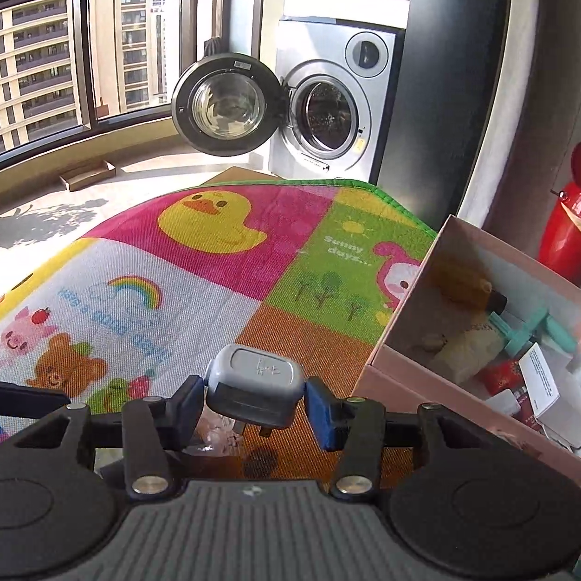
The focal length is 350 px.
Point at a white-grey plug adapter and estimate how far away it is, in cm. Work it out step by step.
Pixel: (254, 374)
Edge pixels: (207, 370), (297, 402)
Span in the image = sqrt((297 - 207)^2 + (402 - 370)^2) = 96 px
True span: about 3.7 cm
Distance from the camera = focal length * true span / span in the image = 350 * 3.7 / 96 = 13.5 cm
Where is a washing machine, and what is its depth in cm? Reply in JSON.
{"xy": [331, 95], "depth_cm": 125.4}
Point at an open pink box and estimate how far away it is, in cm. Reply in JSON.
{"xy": [410, 392], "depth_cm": 16.6}
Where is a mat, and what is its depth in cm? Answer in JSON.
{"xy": [202, 276], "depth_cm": 30.1}
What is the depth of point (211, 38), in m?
1.53
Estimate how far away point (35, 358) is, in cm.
22.2
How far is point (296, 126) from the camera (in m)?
1.43
